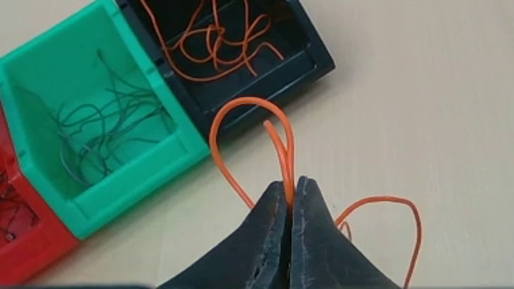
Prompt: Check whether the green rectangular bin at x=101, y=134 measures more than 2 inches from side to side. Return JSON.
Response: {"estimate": true}

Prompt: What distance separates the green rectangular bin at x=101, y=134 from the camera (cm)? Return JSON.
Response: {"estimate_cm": 48.6}

